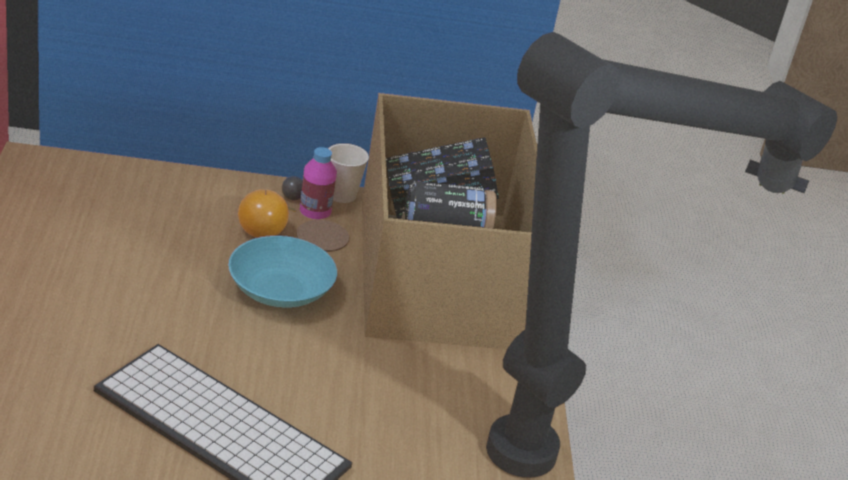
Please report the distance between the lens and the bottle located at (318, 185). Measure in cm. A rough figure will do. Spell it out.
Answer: two hundred twenty-nine centimetres
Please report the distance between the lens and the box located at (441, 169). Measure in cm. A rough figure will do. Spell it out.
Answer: two hundred nineteen centimetres
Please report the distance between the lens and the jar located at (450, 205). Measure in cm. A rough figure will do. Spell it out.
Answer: two hundred six centimetres
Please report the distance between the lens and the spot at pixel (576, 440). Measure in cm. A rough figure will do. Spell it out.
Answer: two hundred ninety-five centimetres
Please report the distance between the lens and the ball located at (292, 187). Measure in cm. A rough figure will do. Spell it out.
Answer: two hundred thirty-three centimetres
